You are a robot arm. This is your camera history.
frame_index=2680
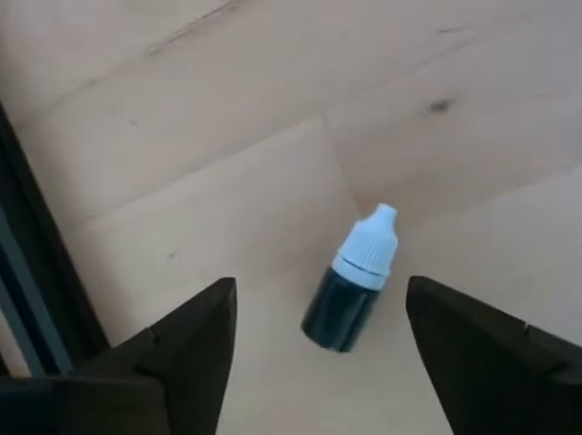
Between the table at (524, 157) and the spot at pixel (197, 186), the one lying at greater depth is the spot at pixel (197, 186).
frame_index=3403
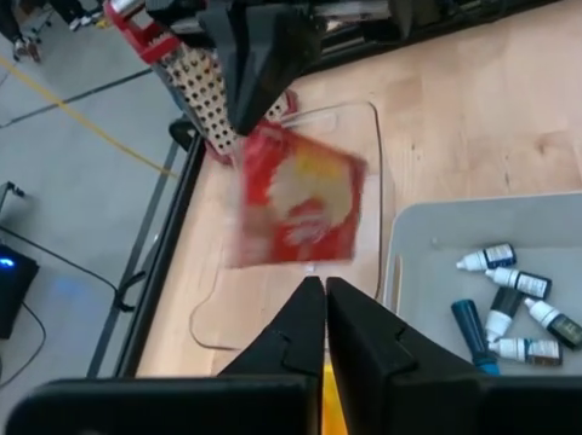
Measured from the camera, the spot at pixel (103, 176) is two hundred fifty-three centimetres away.
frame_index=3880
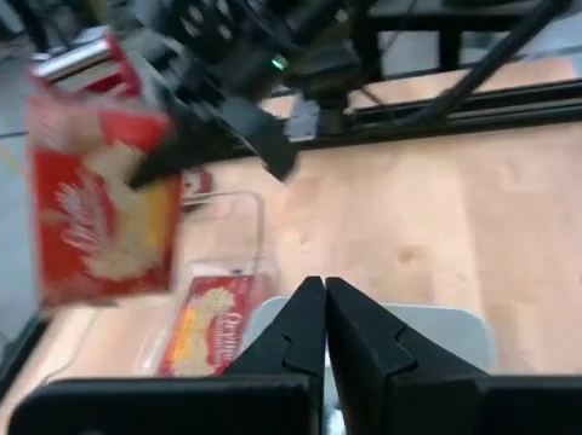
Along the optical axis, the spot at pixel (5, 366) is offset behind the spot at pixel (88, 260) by nineteen centimetres.
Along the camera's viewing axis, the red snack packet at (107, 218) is twenty-eight centimetres out.
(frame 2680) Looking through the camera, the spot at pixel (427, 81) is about thirteen centimetres away.
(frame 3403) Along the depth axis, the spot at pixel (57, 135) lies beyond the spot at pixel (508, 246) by two hundred eighty-seven centimetres.
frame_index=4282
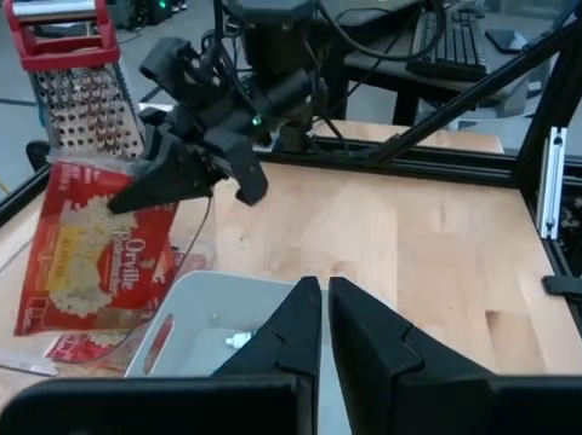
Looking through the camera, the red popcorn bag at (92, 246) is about thirty-three centimetres away.
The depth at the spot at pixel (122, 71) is fifty-one centimetres.
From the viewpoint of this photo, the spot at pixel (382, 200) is fifty-nine centimetres away.
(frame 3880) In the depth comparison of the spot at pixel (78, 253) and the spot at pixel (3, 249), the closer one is the spot at pixel (78, 253).
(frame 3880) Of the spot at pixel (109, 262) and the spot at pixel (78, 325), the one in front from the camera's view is the spot at pixel (109, 262).
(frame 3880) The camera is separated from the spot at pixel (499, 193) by forty-eight centimetres.
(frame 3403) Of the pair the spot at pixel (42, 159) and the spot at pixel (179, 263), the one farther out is the spot at pixel (42, 159).
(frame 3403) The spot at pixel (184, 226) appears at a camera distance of fifty-nine centimetres.
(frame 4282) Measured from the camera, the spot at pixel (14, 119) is two hundred seventy-four centimetres away.
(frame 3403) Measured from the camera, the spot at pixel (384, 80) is fifty-six centimetres away.
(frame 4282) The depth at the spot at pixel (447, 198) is fifty-nine centimetres.
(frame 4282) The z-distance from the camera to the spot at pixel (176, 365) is thirty-six centimetres.
